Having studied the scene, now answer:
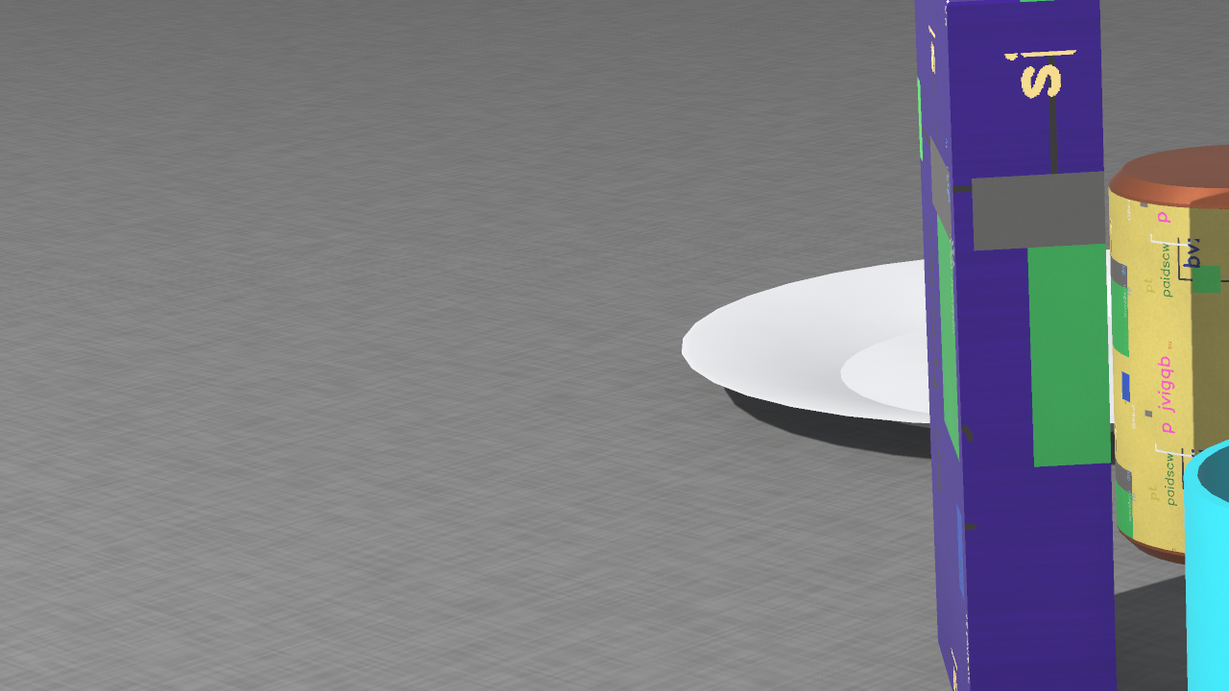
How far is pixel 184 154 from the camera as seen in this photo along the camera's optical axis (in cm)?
176.0

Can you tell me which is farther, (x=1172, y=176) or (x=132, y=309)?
(x=132, y=309)

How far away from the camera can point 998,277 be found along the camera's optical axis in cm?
83.5

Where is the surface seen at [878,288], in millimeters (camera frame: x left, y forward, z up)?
(-98, 1320, 21)

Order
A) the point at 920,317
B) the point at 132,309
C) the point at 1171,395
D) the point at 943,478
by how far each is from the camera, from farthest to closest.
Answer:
the point at 132,309 → the point at 920,317 → the point at 1171,395 → the point at 943,478

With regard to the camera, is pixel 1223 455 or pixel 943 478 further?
pixel 943 478

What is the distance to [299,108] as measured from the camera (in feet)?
6.160

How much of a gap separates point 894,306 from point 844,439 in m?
0.150

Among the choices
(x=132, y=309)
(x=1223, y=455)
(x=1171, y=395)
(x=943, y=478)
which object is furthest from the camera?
(x=132, y=309)

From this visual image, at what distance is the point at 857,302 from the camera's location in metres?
1.306

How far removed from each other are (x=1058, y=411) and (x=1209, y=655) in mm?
86

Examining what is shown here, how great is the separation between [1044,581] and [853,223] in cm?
66.2

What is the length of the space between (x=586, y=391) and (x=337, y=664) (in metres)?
0.298

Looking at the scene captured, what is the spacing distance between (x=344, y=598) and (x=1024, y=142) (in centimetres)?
28.9

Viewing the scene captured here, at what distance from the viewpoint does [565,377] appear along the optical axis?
1.268m

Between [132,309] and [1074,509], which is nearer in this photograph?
[1074,509]

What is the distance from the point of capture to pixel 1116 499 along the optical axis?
3.399 feet

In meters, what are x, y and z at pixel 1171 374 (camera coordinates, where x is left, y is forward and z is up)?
(-0.156, 0.995, -0.008)

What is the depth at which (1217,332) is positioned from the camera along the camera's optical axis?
984 millimetres

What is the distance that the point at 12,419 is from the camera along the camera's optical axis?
125.3 centimetres

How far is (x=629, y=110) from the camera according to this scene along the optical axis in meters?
1.813

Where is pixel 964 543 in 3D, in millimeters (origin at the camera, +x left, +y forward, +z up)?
(-84, 852, -48)
